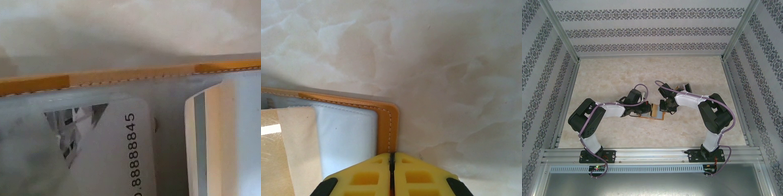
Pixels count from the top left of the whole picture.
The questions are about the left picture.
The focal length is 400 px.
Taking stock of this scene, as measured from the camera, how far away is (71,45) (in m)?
0.101

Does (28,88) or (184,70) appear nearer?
(28,88)

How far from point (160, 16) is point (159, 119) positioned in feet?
0.100

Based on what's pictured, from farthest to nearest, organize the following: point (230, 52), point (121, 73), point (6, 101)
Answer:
1. point (230, 52)
2. point (121, 73)
3. point (6, 101)

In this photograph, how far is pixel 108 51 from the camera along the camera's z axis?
0.106m

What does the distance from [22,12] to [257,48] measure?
83 mm

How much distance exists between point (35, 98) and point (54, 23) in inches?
0.80

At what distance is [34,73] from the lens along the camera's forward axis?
0.096 m

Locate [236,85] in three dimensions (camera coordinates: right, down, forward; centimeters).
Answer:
(3.4, -0.4, 12.3)

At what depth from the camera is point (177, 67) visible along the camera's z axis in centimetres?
11.8

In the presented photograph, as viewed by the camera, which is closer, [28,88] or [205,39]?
[28,88]

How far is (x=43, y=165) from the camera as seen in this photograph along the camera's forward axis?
0.088m

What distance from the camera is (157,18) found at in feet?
0.376

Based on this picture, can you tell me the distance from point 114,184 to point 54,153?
1.8cm

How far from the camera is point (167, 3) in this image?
0.117 metres

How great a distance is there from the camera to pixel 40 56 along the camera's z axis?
0.097 metres

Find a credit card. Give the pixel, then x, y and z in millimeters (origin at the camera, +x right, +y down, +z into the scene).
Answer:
[197, 165], at (19, 19, 108)

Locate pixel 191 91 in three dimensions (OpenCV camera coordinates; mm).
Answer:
(18, -2, 116)
